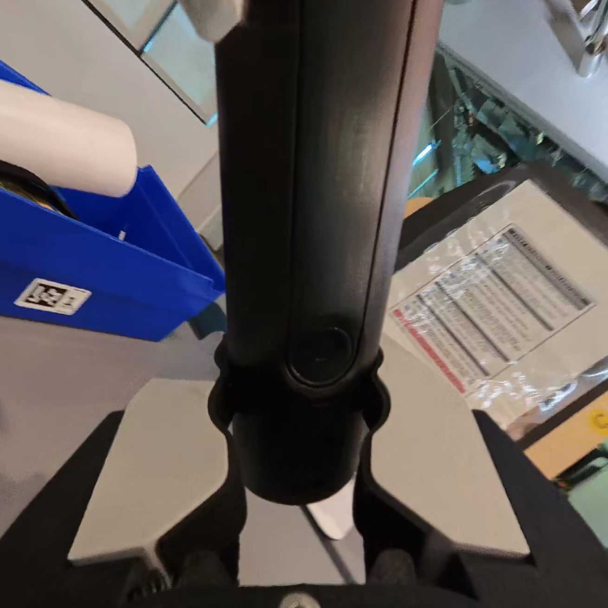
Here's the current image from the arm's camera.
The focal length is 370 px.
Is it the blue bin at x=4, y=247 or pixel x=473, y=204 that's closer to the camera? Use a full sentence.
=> In the comparison between the blue bin at x=4, y=247 and pixel x=473, y=204, the closer to the camera is the blue bin at x=4, y=247.
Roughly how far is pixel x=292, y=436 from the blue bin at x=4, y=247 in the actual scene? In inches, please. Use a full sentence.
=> Measured in 3D, the distance from pixel x=292, y=436 to the blue bin at x=4, y=247 is 9.0 in.
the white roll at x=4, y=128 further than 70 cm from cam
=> No.
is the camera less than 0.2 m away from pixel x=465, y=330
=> No.
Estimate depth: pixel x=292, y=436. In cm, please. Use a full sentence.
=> The depth of pixel x=292, y=436 is 10.3 cm.
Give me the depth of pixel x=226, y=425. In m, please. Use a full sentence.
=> Pixel x=226, y=425 lies at roughly 0.102 m from the camera.
